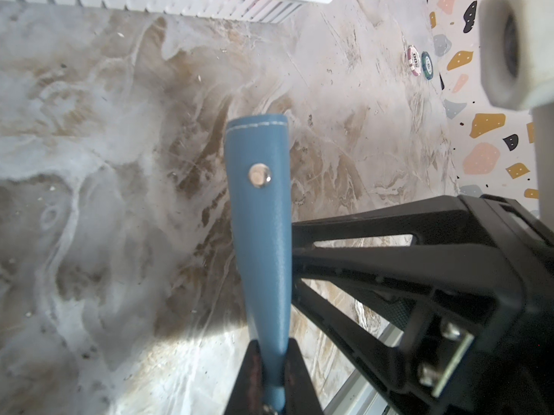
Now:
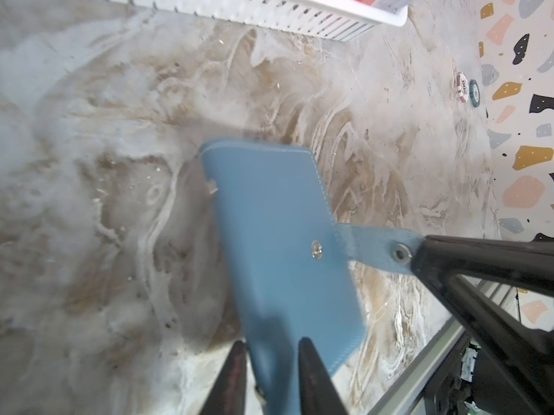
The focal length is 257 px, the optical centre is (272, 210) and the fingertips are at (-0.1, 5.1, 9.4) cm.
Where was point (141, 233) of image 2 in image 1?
[37, 262]
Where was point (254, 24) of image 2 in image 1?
[159, 12]
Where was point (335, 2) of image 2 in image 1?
out of view
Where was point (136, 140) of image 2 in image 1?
[17, 159]
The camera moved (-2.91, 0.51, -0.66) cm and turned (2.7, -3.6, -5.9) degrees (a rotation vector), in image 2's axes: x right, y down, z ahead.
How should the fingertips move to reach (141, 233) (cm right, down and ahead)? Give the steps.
Same point in image 1: (37, 262)
Lens distortion: small
Corrected for the turn = (37, 262) rotated by (-2.7, 3.6, 5.9) degrees = (59, 249)
Parallax in x = 59 − 141 = -82 px
Pixels from centre = 59 − 272 = -213 px
Depth = (focal length × move right − pixels from centre × move ahead) / parallax = (257 × (-2.91) − (-213) × (-0.66)) / (-82) = (-747.87 − 140.58) / (-82) = -888.45 / (-82) = 10.8 cm
Right of the camera = (x − centre x) × depth / focal length = (141 − 272) × 10.8 / 257 = -5.5 cm
Down from the camera = (y − centre y) × depth / focal length = (233 − 210) × 10.8 / 257 = 1.0 cm
From the fingertips = (right, down, depth) − fingertips = (-5.5, 1.0, 10.8) − (-0.1, 5.1, 9.4) = (-5.4, -4.1, 1.4) cm
Would closing now pinch that exact spot? no
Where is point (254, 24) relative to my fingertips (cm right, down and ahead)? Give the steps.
Same point in image 1: (159, 12)
Lens distortion: small
Corrected for the turn = (159, 12) rotated by (-2.7, 3.6, 5.9) degrees = (200, 26)
Parallax in x = 200 − 254 = -54 px
Pixels from centre = 200 − 272 = -72 px
Depth = (focal length × move right − pixels from centre × move ahead) / parallax = (257 × (-2.91) − (-72) × (-0.66)) / (-54) = (-747.87 − 47.52) / (-54) = -795.39 / (-54) = 14.7 cm
Right of the camera ≈ -1.1 cm
Down from the camera ≈ -10.0 cm
From the fingertips = (right, down, depth) − fingertips = (-1.1, -10.0, 14.7) − (-0.1, 5.1, 9.4) = (-1.0, -15.1, 5.3) cm
Would closing now pinch that exact spot? no
